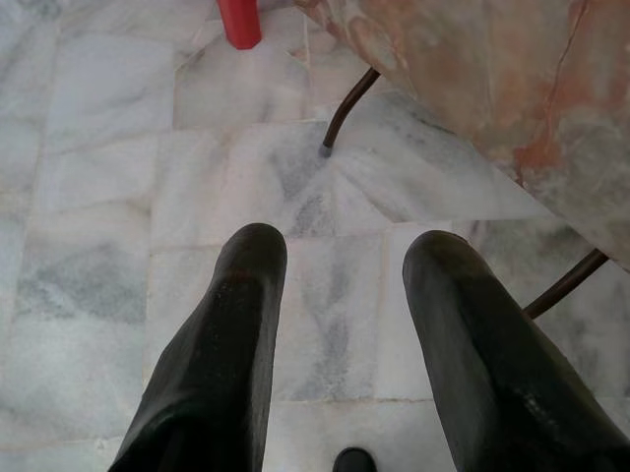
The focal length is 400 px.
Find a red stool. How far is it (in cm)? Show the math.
Pixel: (239, 14)
Endpoints: (223, 26), (258, 20)
Span in the image = sqrt((258 - 223)^2 + (26 - 20)^2) = 36 px
Real span: about 8.0 cm
Distance from the camera = focal length * real span / span in the image = 400 * 8.0 / 36 = 88.9 cm
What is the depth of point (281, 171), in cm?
81.2
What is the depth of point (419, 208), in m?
0.771
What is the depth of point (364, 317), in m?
0.692
